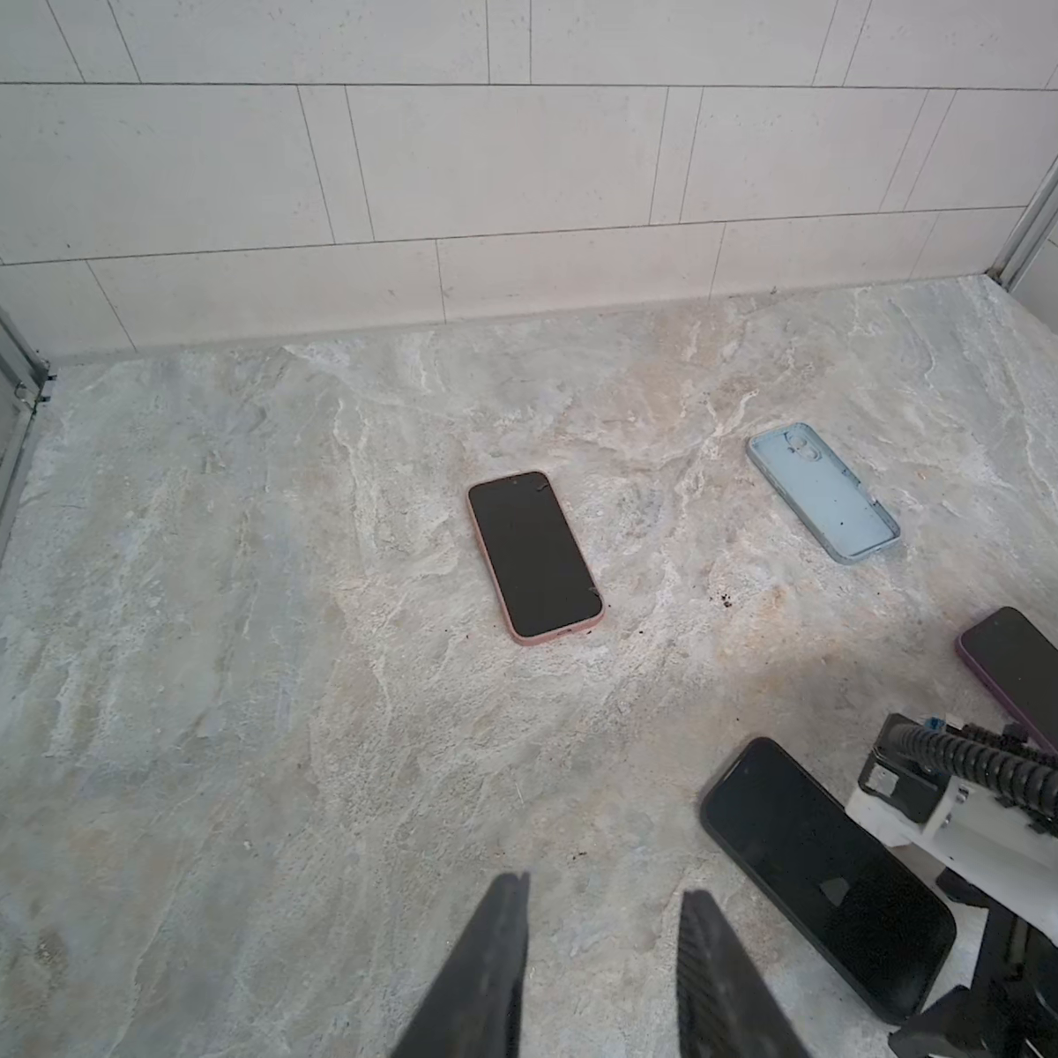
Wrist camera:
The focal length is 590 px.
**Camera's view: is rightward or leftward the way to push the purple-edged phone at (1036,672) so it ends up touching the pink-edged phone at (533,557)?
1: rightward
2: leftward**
2

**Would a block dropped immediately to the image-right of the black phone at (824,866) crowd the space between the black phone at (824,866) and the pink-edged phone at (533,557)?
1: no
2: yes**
1

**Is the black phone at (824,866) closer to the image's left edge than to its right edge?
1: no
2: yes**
1

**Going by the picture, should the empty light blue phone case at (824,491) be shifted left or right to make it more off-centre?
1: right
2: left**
1

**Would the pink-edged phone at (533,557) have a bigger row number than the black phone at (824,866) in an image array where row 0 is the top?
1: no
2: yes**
1

